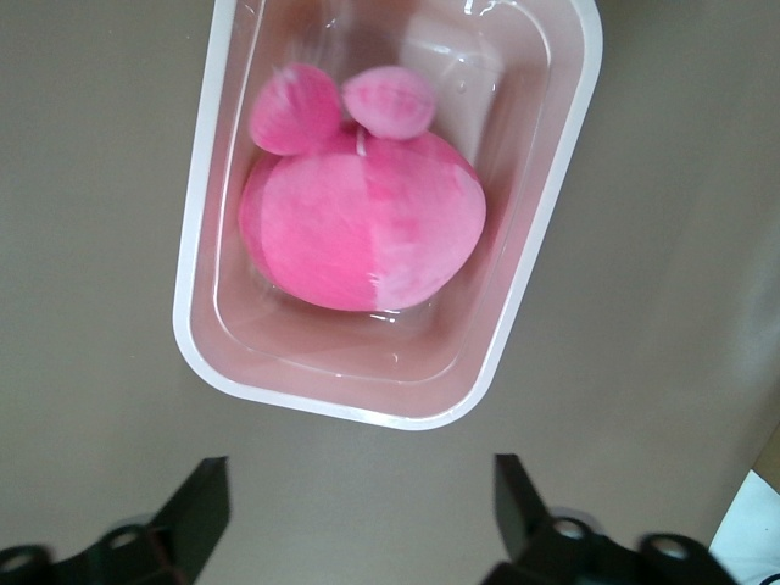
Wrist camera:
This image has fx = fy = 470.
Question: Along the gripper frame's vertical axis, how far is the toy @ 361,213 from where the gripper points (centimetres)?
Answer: You'd move 9.4 cm up.

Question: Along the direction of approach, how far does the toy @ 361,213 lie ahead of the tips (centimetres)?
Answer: The toy @ 361,213: 13.8 cm.

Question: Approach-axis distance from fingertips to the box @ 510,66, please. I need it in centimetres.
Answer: That'd be 26.2 cm.

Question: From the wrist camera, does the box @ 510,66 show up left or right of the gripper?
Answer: Easy: right.

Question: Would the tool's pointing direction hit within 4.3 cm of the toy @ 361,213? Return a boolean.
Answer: False

